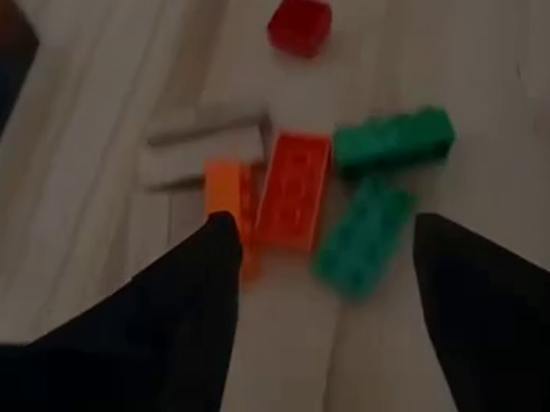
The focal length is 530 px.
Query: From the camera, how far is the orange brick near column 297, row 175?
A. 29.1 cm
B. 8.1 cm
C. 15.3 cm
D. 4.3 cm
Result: A
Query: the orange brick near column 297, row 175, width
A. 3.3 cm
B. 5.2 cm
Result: A
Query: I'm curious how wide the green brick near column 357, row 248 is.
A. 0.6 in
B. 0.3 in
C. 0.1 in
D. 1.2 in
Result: D
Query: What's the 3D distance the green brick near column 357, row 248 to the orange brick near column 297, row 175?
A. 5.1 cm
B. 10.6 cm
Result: A
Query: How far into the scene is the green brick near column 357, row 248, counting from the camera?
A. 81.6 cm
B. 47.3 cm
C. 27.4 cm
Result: C
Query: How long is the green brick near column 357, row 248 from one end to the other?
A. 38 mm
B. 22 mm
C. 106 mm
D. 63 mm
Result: D
